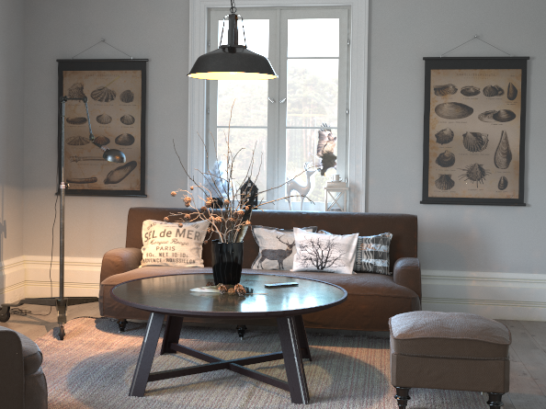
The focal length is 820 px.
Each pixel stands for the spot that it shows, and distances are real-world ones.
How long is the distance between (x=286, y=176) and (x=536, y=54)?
2135mm

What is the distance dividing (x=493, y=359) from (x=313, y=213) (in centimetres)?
233

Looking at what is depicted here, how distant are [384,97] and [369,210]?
0.90 m

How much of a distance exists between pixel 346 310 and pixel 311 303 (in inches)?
42.3

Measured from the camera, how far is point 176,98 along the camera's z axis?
662 centimetres

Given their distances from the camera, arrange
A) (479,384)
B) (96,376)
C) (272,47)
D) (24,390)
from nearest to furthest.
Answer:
(24,390) < (479,384) < (96,376) < (272,47)

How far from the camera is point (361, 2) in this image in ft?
20.9

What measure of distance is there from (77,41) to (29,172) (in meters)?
1.17

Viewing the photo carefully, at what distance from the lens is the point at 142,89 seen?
6621 millimetres

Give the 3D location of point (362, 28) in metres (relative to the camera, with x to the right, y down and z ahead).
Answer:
(0.70, -1.38, 6.38)

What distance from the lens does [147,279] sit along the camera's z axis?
482cm

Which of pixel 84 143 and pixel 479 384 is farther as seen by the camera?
pixel 84 143

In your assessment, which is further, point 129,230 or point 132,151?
point 132,151

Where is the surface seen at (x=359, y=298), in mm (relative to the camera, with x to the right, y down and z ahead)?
(546, 590, 5188)

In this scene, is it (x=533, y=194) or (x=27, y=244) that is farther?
(x=27, y=244)

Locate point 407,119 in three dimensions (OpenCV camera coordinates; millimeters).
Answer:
(1052, -670, 6396)

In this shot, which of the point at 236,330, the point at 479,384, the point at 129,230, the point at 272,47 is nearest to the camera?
the point at 479,384

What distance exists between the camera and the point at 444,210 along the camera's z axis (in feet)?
21.0

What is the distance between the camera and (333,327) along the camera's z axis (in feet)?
17.1

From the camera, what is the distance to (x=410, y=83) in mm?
6376

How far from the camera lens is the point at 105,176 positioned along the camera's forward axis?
22.0ft

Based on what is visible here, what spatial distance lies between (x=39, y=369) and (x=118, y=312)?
6.86 feet

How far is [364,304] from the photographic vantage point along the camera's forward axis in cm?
518
